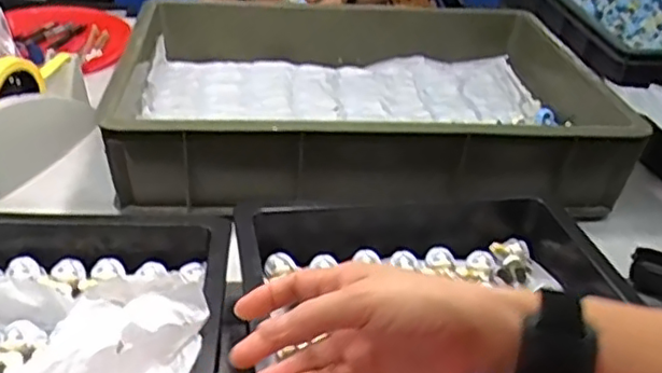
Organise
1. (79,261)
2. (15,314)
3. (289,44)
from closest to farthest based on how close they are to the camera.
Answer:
(15,314) → (79,261) → (289,44)

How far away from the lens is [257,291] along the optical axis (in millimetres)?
397

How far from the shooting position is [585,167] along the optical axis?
2.192ft

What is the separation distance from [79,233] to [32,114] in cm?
23.0

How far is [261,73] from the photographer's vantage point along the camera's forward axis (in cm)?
91.4

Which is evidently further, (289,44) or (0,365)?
(289,44)

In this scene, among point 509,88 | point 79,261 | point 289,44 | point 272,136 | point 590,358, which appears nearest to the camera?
point 590,358

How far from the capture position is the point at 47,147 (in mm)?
759

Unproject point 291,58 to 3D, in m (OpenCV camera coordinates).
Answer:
(-0.059, -0.189, 0.978)

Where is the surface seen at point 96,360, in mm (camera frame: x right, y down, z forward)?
(-140, 104, 389)

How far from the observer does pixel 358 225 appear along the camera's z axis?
24.09 inches

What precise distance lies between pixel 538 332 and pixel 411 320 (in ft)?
0.203

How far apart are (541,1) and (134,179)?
617 mm

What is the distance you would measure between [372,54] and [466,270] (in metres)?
0.450

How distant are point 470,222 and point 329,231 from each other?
0.471 ft

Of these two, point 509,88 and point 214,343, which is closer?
point 214,343

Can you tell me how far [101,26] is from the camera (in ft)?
3.510

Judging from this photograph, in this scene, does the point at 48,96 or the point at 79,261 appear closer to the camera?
the point at 79,261

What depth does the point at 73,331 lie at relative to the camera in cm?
39.4

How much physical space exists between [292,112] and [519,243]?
0.348 meters

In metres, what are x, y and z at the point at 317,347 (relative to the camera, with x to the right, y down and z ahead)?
(-0.008, 0.094, 0.382)

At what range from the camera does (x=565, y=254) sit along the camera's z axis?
0.602 meters

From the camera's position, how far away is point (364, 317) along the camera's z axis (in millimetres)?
333
